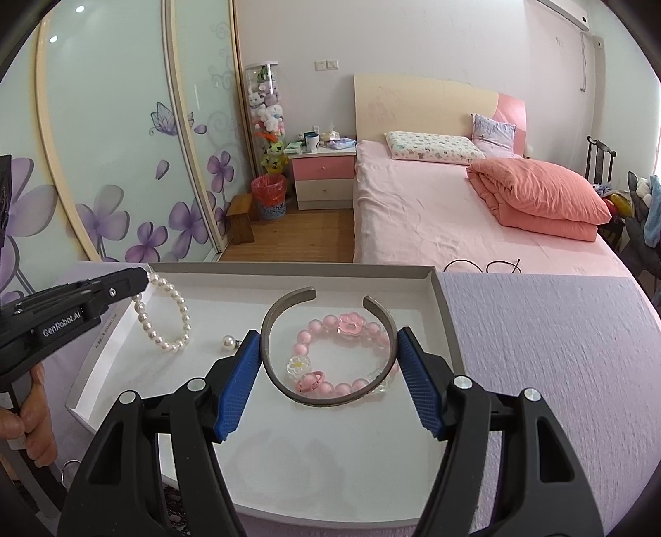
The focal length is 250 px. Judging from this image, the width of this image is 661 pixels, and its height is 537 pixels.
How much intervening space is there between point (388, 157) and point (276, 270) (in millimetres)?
1505

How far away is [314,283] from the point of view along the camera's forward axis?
0.817 ft

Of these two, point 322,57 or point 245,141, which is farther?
point 245,141

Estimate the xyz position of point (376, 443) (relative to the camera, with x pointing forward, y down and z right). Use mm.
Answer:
(142, 120, 31)

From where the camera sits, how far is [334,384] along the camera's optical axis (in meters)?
0.18

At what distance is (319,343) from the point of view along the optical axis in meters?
0.21

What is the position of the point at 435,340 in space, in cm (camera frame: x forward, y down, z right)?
(19.4, 6.1, 8.8)

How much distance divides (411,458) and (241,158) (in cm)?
208.4

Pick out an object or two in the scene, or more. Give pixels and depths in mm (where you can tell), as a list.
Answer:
- single pearl earring (228, 342): 203 mm
- open silver cuff (281, 384)
- bed (454, 206): 1007 mm
- pearl bracelet (174, 318)
- folded coral quilt (540, 194): 736 mm
- pink bracelet (330, 322)

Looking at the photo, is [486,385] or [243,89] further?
[243,89]

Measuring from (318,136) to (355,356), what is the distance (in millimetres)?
1842

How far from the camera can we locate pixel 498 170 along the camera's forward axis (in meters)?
0.91

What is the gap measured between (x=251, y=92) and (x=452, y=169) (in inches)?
58.43

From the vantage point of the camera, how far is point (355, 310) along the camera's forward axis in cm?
23.1

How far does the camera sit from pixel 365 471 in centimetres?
12.7

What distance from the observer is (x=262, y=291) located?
256 millimetres

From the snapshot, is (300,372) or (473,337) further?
(473,337)

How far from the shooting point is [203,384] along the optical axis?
0.222 feet
